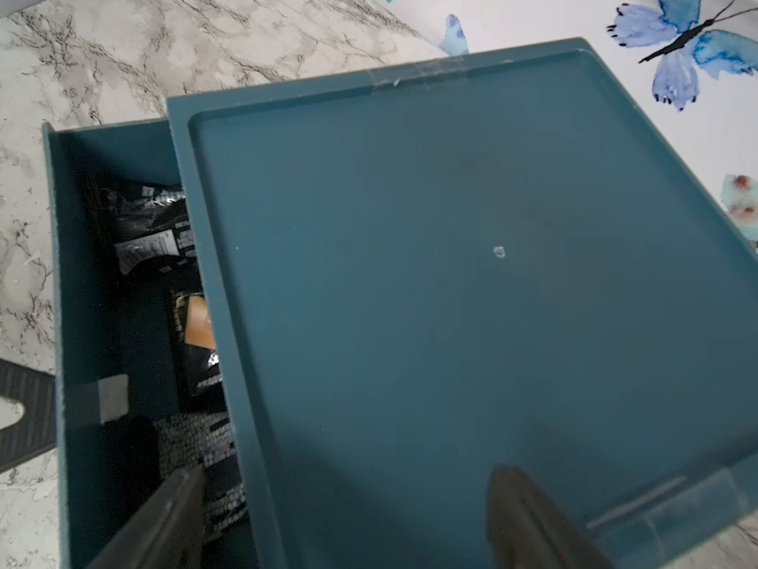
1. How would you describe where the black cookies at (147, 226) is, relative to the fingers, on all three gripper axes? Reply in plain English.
Move 0.088 meters to the left, 0.007 meters up and 0.119 meters forward.
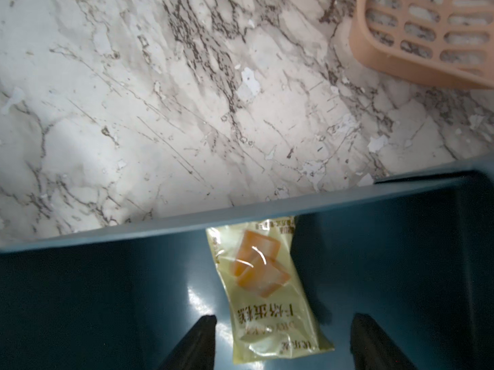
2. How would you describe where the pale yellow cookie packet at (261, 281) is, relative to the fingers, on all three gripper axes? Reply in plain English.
Move 0.009 meters to the left, 0.010 meters up and 0.016 meters forward.
